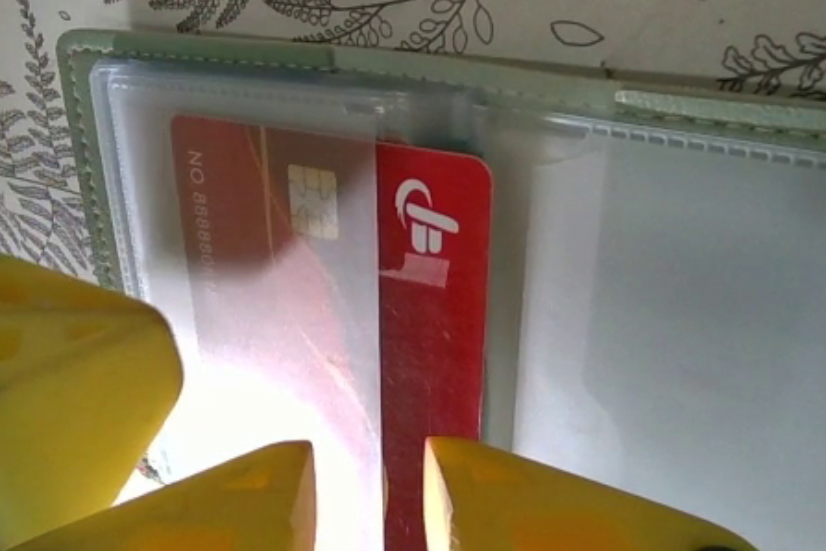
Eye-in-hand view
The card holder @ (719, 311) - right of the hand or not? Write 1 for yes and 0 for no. 1
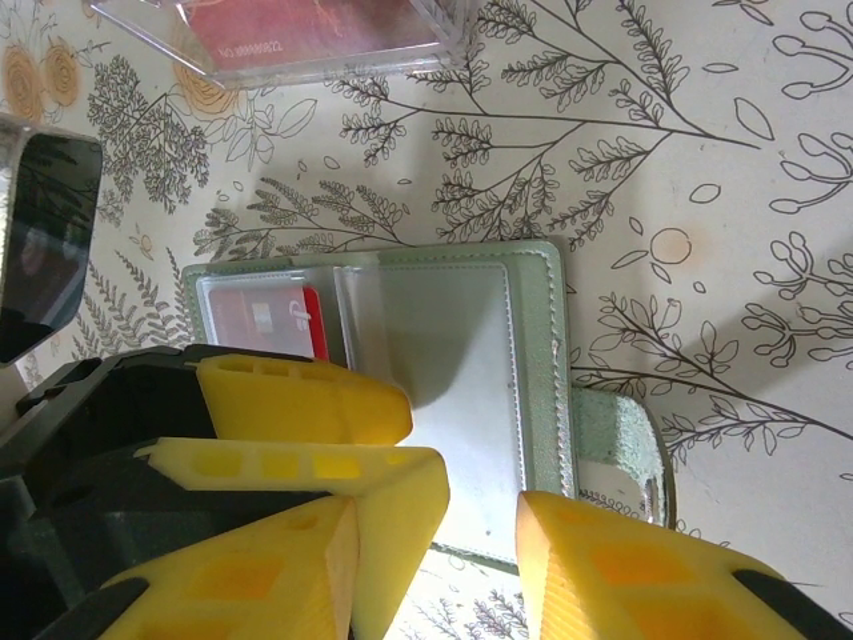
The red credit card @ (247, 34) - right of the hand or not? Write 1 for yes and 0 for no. 0
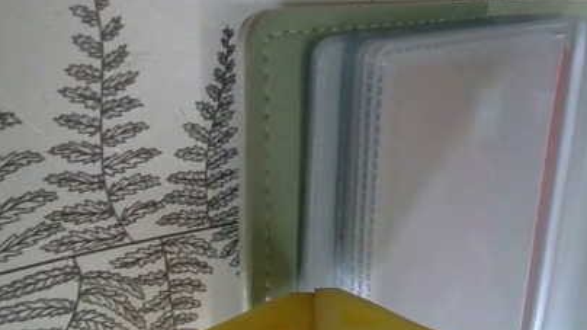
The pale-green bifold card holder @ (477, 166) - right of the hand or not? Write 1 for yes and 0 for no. 1
